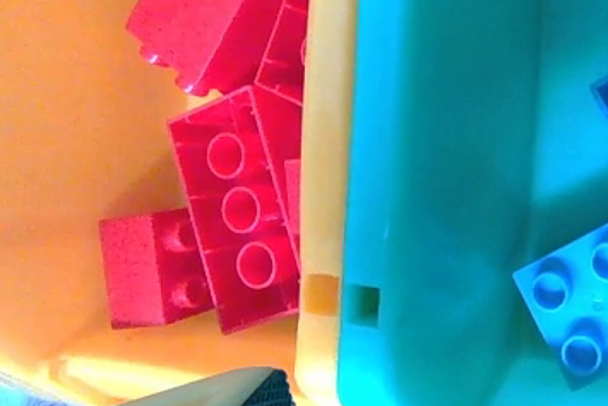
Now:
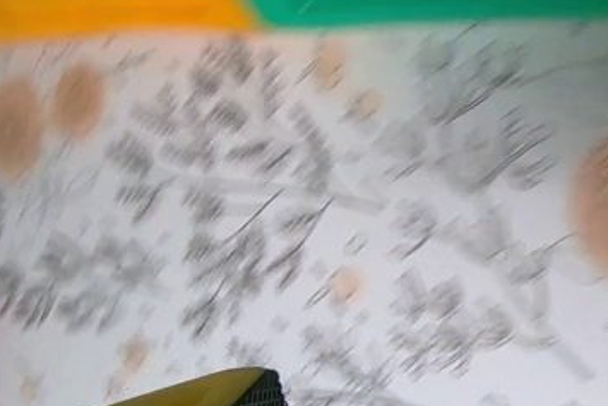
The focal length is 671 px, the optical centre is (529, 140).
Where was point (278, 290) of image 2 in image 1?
out of view
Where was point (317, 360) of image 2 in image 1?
out of view
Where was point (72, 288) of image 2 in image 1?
out of view
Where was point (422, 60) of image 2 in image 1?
out of view
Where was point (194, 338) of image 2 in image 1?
out of view
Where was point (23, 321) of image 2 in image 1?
out of view
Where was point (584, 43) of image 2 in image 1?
out of view
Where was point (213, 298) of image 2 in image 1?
out of view
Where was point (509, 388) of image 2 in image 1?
out of view
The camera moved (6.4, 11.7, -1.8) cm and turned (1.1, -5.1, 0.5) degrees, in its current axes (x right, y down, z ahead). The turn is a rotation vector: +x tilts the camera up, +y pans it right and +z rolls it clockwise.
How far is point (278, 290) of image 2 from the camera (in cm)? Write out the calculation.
Match in image 1: out of view, so can't triangulate
Depth: about 21.3 cm
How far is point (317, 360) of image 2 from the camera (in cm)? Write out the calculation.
Match in image 1: out of view, so can't triangulate
Depth: about 20.6 cm
